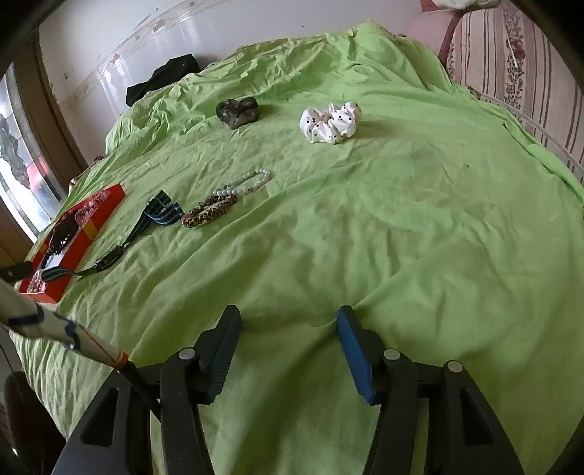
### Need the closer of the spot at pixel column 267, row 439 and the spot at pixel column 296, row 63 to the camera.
the spot at pixel column 267, row 439

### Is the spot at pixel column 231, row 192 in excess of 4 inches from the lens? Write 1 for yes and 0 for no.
1

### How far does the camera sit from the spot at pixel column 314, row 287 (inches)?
5.1 inches

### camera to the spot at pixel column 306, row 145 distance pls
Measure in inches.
10.8 inches

